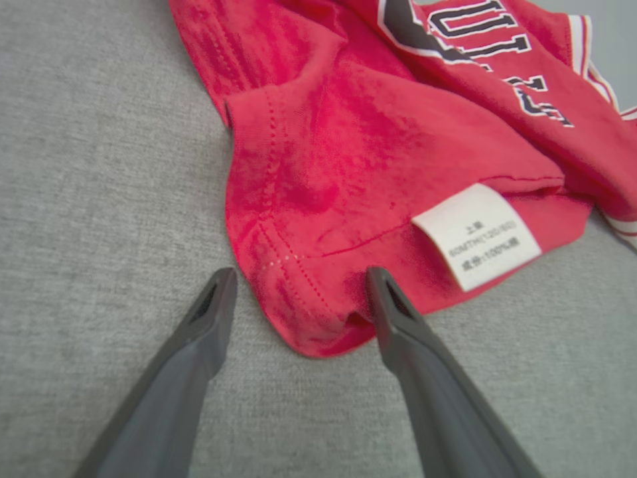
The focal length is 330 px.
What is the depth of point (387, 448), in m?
0.095
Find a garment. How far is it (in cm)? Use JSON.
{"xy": [396, 101], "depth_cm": 13.5}
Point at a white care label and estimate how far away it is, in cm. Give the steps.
Pixel: (476, 228)
Endpoints: (454, 195), (499, 275)
Size in pixels = √((499 − 454)² + (275 − 195)²) = 92 px
Actual size ≈ 2.9 cm
Depth = focal length × actual size ÷ size in pixels = 330 × 2.9 ÷ 92 = 10.4 cm
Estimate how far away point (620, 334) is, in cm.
16.4
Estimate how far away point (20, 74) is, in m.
0.108
